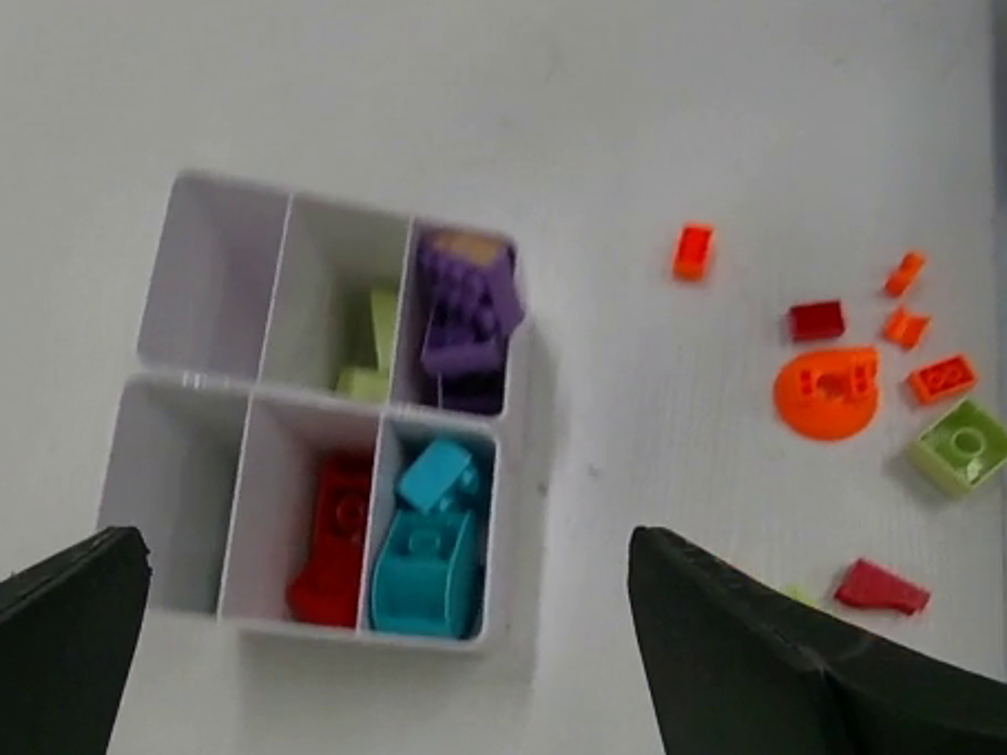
Q: Relative to the orange disc, is steering to the right a move toward or away from it?
A: toward
Q: In photo terms, if a rope tied to the orange disc is pulled leftwards, does the orange disc move toward the centre or away from the centre?
A: toward the centre
